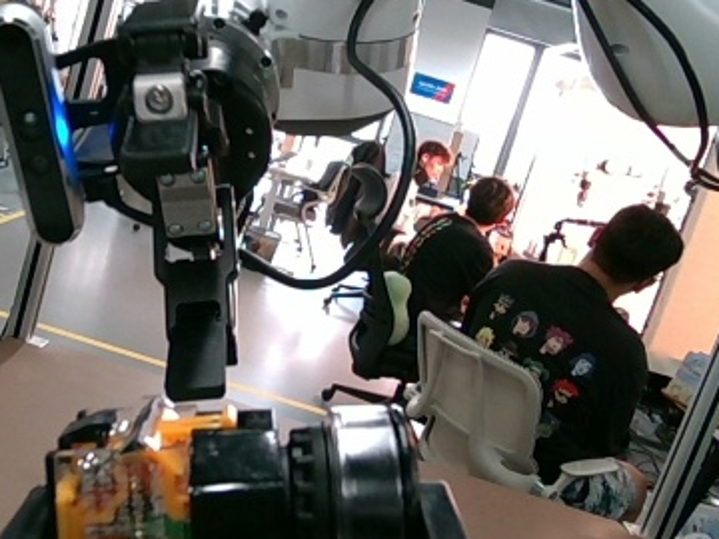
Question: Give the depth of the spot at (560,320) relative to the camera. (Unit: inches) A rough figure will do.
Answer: 84 inches

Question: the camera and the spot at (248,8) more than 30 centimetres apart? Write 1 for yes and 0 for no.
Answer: 1

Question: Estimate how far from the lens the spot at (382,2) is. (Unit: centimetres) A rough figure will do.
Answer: 44 centimetres

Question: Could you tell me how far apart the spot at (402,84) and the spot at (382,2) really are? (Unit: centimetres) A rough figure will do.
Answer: 5 centimetres

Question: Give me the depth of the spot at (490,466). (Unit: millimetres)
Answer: 2032 millimetres

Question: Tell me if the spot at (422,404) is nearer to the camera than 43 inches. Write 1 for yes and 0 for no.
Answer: 0

